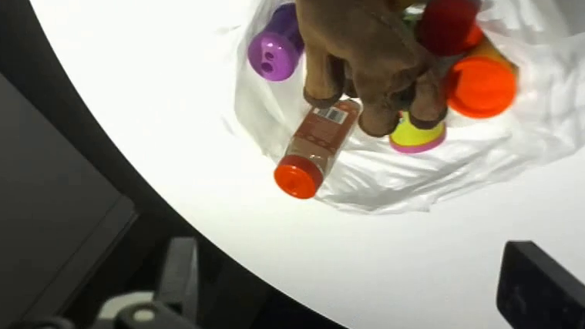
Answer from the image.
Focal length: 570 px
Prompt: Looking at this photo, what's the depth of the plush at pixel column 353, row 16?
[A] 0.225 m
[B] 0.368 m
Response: [B]

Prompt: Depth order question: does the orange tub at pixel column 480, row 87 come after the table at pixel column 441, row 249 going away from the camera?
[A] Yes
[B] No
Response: [B]

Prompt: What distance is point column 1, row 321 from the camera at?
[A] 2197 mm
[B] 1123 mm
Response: [A]

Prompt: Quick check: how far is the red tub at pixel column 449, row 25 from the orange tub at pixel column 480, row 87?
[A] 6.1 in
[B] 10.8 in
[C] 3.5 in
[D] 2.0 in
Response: [D]

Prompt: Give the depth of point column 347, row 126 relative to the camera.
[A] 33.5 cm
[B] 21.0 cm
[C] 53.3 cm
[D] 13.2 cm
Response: [C]

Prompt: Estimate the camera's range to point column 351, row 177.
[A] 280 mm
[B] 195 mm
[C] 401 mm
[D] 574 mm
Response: [D]

